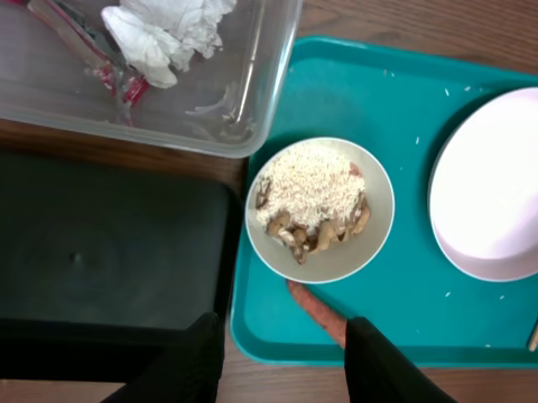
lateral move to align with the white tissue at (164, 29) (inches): left by 3.2
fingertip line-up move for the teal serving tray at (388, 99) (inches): right by 3.5 and up by 0.5
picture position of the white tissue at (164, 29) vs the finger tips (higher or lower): higher
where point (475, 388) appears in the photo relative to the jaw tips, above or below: below
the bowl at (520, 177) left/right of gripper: right
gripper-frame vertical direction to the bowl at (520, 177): down
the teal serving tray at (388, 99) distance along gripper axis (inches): 10.0
